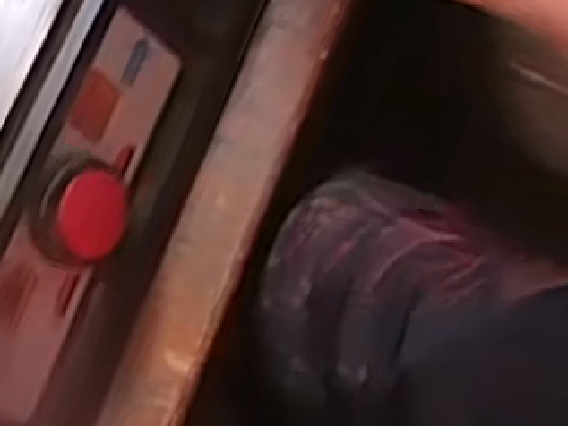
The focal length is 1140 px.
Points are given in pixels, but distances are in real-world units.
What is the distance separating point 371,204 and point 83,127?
0.14 meters

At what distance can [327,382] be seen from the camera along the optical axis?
0.50m

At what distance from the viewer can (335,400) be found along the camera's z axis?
49.7 cm

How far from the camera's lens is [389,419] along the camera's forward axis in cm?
49.3

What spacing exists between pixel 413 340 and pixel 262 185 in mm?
96

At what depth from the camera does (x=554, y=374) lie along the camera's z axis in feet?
1.64

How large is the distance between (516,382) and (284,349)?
103 millimetres

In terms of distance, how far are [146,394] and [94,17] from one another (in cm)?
15.9

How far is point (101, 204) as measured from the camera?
45.6 cm

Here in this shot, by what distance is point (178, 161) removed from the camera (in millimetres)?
505

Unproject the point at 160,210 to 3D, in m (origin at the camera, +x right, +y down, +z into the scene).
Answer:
(-0.054, -0.001, 0.497)

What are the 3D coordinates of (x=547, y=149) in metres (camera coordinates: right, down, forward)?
(0.169, -0.041, 0.722)

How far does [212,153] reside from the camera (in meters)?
0.52

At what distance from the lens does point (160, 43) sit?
492 mm

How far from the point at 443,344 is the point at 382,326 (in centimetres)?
2.8

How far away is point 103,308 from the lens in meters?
0.48

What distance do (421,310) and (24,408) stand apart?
0.17 meters

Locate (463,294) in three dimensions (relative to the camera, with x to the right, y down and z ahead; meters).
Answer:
(0.078, 0.035, 0.494)
